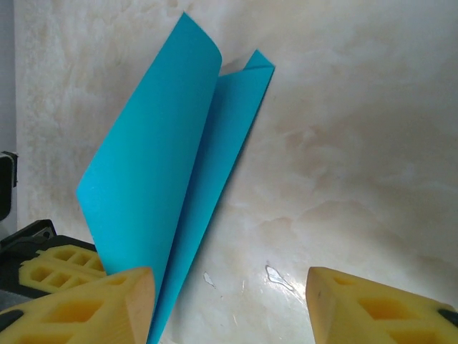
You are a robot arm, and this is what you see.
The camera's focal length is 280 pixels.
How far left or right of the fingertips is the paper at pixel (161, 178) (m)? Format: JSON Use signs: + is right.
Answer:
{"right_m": -0.033}
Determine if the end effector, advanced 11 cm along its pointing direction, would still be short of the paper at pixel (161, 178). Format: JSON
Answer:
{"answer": false}
